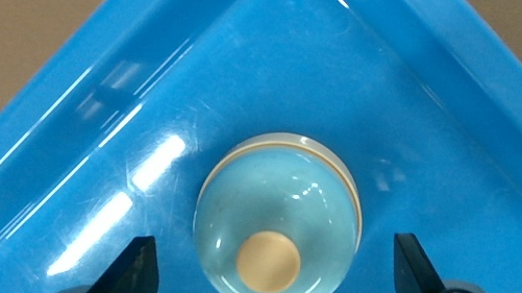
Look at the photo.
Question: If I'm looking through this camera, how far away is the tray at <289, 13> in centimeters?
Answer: 15.7

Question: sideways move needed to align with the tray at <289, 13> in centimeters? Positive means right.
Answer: 0.6

